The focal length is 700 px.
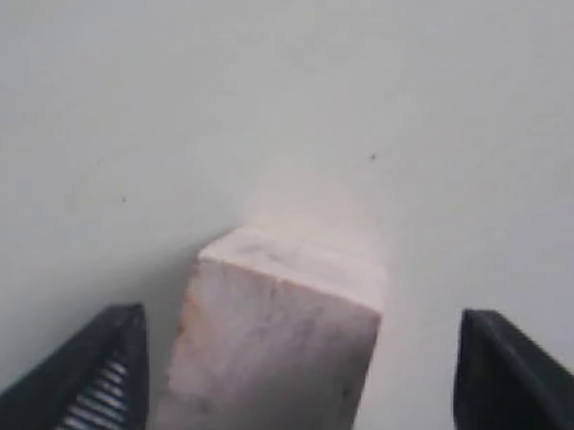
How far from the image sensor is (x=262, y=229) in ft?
0.580

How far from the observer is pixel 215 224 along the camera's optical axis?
0.586 ft

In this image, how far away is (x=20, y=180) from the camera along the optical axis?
0.609 feet

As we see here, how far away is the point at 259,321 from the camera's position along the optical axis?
132 mm

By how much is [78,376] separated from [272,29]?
10.5cm

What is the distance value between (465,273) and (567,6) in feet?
0.219

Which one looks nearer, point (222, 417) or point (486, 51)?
point (222, 417)

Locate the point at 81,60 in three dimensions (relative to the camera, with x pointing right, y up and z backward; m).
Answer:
(-0.052, 0.040, -0.178)

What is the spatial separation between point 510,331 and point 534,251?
0.212 feet

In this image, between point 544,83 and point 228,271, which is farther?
point 544,83

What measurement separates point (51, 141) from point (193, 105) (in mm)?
39

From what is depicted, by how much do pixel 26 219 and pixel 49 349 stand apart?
3.5 centimetres

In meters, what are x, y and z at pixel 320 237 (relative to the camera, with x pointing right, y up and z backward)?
(0.008, -0.006, -0.175)

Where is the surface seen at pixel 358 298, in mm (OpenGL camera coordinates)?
(14, -16, -133)

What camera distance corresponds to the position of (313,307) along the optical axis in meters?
0.131

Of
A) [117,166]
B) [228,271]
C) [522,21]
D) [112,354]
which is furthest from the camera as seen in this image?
[117,166]

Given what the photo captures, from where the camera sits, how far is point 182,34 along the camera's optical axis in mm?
173

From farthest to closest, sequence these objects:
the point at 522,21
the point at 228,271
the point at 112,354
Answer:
the point at 522,21
the point at 228,271
the point at 112,354

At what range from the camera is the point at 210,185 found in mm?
177

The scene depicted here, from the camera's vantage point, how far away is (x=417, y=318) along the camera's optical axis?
174 millimetres

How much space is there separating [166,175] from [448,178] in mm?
71

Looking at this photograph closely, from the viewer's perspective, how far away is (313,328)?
0.432ft
